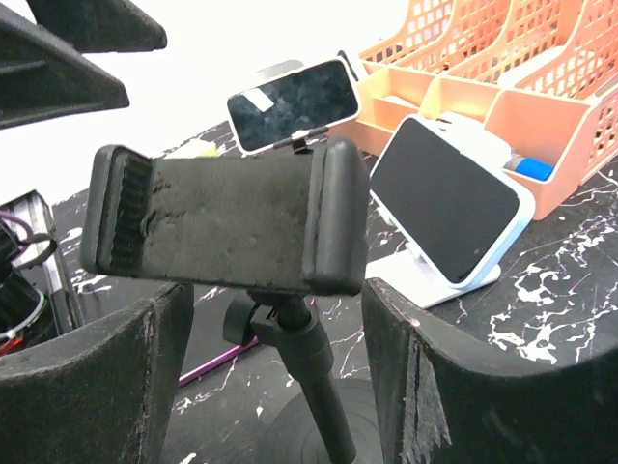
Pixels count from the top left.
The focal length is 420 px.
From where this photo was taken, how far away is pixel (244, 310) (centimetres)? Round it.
around 18cm
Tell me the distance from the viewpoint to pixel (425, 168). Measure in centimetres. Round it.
around 32cm
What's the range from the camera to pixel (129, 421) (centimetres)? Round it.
around 9cm
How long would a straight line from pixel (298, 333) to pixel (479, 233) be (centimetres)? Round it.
around 15cm
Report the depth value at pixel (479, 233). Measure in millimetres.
around 261mm
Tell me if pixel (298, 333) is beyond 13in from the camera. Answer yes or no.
no
